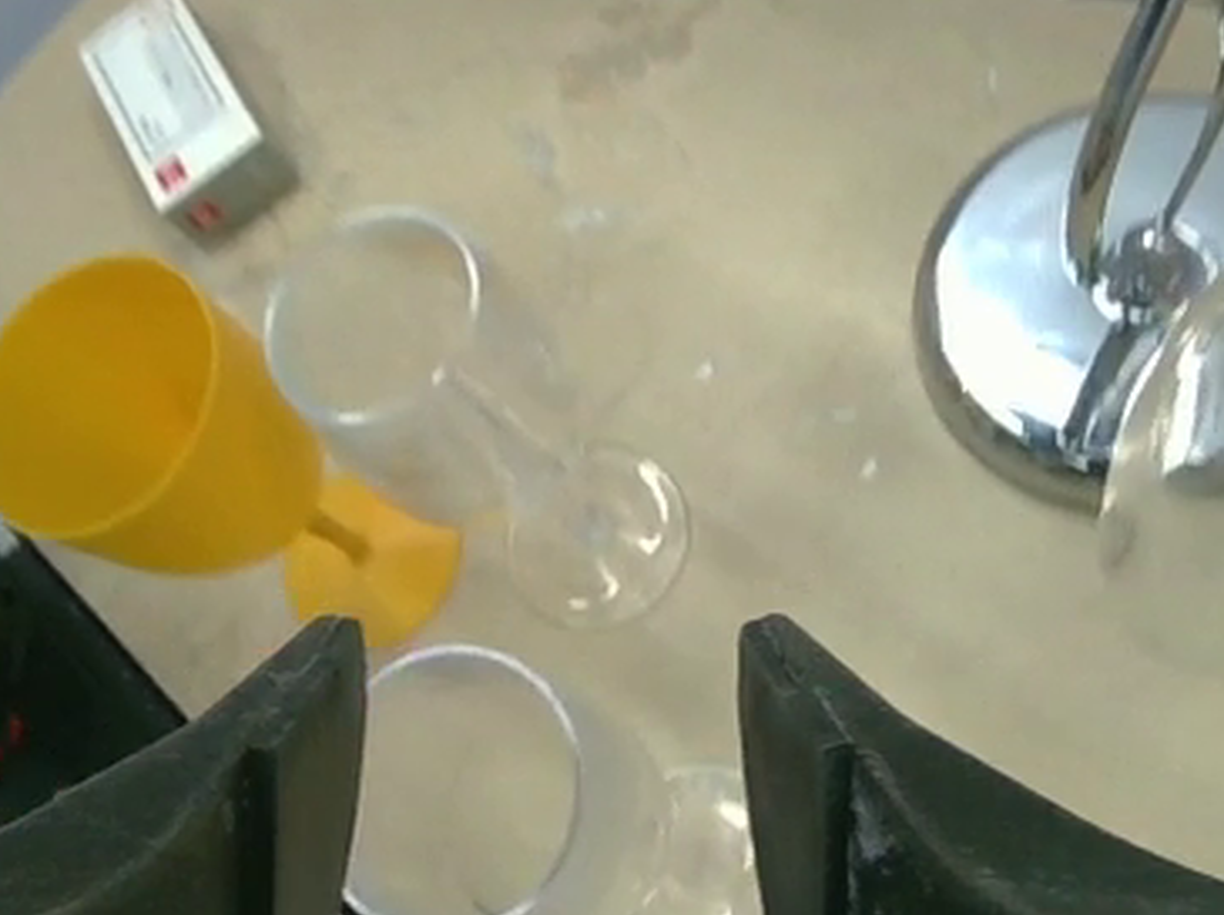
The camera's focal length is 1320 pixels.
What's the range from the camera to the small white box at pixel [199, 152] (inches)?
21.9 inches
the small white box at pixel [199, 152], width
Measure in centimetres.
5.6 centimetres
